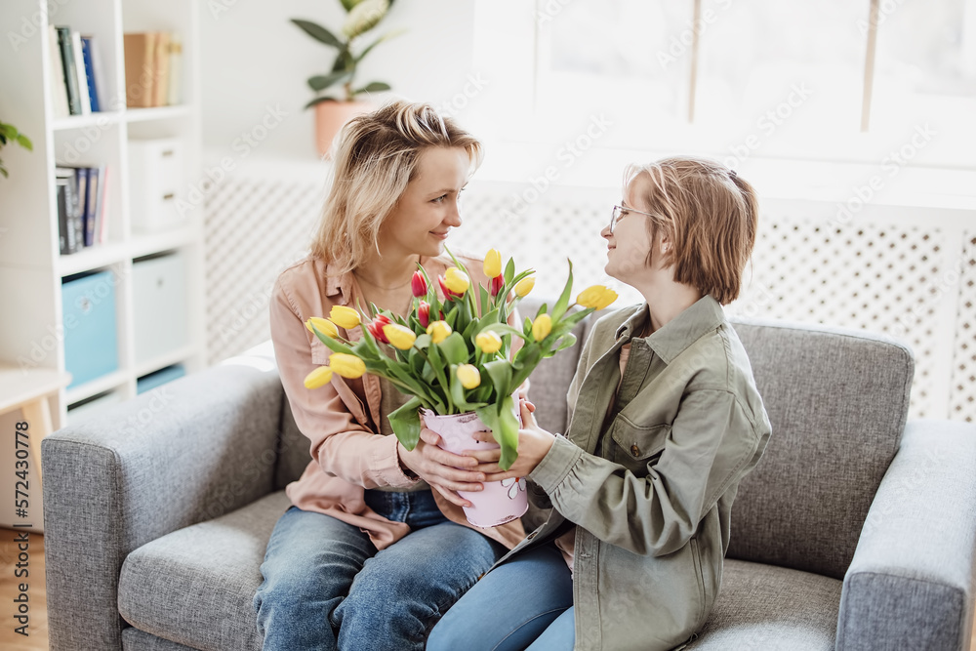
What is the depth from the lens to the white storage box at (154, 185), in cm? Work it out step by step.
Opposite edges: (156, 139), (159, 230)
Physical size parallel to the image plane ≈ 31.3 cm
Size in the image = √((159 - 156)² + (230 - 139)²) = 91 px
Focal length ≈ 960 px
Depth = focal length × physical size / size in the image = 960 × 31.3 / 91 = 330.2 cm
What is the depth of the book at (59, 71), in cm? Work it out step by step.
Opposite edges: (51, 24), (62, 117)
Physical size parallel to the image plane ≈ 27.5 cm
Size in the image = √((62 - 51)² + (117 - 24)²) = 94 px
Depth = focal length × physical size / size in the image = 960 × 27.5 / 94 = 280.9 cm
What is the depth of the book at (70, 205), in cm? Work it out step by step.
Opposite edges: (67, 167), (71, 253)
Physical size parallel to the image plane ≈ 25.7 cm
Size in the image = √((71 - 67)² + (253 - 167)²) = 86 px
Depth = focal length × physical size / size in the image = 960 × 25.7 / 86 = 286.9 cm
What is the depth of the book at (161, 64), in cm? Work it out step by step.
Opposite edges: (163, 31), (160, 106)
Physical size parallel to the image plane ≈ 25.3 cm
Size in the image = √((163 - 160)² + (106 - 31)²) = 75 px
Depth = focal length × physical size / size in the image = 960 × 25.3 / 75 = 323.8 cm
